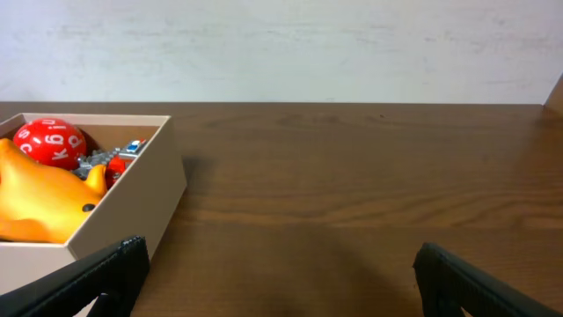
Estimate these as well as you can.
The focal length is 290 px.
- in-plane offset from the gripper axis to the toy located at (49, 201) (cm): 20 to the left / 7 down
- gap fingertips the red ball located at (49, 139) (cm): 33
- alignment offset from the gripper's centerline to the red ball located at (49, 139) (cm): 25 to the left / 4 down
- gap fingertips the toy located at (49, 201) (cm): 25
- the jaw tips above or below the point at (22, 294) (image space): above
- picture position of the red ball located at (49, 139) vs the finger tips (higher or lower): higher
